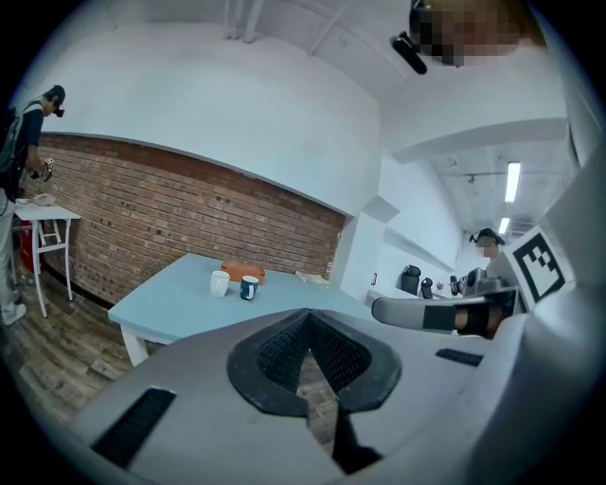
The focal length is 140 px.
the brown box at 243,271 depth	72.3 cm
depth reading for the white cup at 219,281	49.5 cm
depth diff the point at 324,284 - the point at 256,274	38.2 cm
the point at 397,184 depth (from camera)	118.5 cm
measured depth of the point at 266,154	89.3 cm
